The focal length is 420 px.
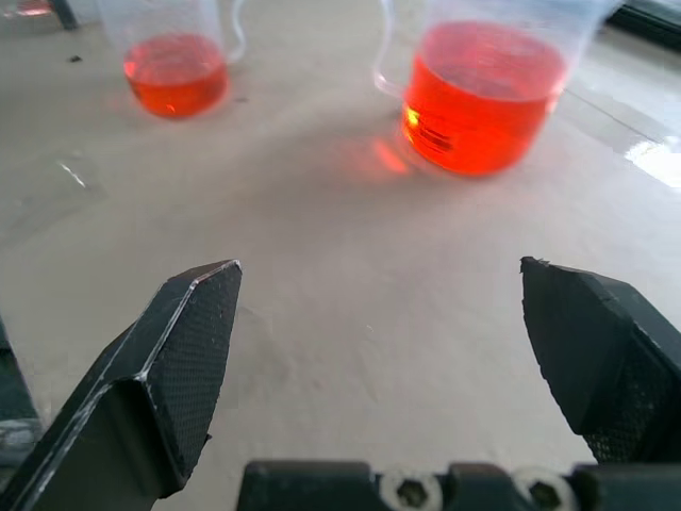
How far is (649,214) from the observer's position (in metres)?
0.226

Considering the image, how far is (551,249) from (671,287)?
0.056 meters

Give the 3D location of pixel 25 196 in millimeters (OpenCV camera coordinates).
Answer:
(-169, -32, 231)

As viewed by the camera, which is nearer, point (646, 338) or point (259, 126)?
point (646, 338)

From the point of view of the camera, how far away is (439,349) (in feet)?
0.588

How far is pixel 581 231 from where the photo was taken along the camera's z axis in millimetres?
219

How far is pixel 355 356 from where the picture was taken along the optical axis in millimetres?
178

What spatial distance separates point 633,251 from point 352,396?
163 mm

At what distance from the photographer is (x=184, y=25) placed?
262 mm

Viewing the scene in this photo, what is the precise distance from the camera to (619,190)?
23.8cm

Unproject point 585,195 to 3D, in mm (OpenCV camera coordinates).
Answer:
(144, -34, 235)

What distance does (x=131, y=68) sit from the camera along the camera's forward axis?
0.251 m

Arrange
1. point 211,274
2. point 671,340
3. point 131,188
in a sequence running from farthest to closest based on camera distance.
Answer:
point 131,188 → point 211,274 → point 671,340

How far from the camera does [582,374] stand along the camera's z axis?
0.076 meters

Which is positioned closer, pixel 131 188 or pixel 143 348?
pixel 143 348

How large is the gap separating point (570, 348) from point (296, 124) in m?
0.227

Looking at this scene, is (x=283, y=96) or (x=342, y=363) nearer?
(x=342, y=363)

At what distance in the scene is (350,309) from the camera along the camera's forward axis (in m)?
0.191

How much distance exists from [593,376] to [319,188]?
183 mm

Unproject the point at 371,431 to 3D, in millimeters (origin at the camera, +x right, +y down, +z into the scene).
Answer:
(15, 68, 160)

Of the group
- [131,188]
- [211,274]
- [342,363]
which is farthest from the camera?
[131,188]

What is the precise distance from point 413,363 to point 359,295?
4.0 centimetres

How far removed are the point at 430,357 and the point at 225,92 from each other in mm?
219
